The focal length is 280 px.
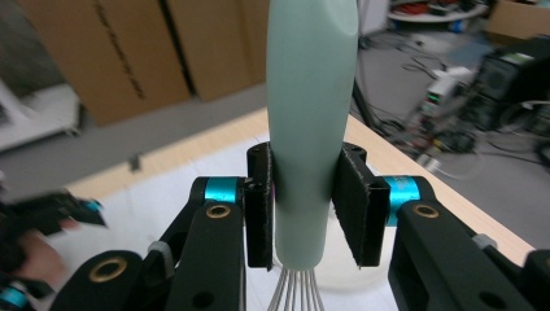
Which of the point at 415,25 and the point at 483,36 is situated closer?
the point at 483,36

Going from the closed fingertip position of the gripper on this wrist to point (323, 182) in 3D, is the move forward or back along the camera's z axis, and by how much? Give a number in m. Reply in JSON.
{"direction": "back", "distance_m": 0.018}

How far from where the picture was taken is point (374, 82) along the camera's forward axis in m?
1.930

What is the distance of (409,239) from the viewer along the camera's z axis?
2.52 inches

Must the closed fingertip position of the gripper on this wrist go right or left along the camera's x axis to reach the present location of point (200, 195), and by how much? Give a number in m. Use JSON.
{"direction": "left", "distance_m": 0.030}

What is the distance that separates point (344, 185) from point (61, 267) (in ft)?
1.351

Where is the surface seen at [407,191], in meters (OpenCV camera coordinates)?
(0.037, 0.010, 0.078)

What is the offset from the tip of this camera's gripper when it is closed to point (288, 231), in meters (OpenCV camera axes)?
(-0.003, 0.024, 0.001)

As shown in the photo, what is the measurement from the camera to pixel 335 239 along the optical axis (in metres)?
0.369

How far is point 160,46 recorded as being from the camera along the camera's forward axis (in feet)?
5.512

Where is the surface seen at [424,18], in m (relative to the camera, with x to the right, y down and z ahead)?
(1.233, -1.123, 2.303)

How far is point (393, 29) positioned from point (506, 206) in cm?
195.0

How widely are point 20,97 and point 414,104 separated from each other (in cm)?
282.3

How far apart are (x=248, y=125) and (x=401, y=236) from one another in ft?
1.854

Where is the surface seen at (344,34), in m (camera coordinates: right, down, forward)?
(0.018, -0.031, 0.072)

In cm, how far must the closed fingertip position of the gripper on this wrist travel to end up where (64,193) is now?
34.4

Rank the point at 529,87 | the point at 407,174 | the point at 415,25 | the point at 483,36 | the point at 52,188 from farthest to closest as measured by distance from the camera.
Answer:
the point at 415,25, the point at 483,36, the point at 52,188, the point at 529,87, the point at 407,174

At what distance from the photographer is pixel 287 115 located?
0.082 m

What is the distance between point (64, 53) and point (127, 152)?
610mm

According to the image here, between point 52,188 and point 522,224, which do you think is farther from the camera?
point 52,188

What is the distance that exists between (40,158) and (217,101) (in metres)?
1.119

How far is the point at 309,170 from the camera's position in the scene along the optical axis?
0.090 metres

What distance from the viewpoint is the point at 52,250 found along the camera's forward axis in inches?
13.39

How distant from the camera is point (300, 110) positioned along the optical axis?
3.15 inches

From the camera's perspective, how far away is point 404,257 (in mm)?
69

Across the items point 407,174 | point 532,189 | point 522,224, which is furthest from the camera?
point 532,189

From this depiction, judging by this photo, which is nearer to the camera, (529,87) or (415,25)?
(529,87)
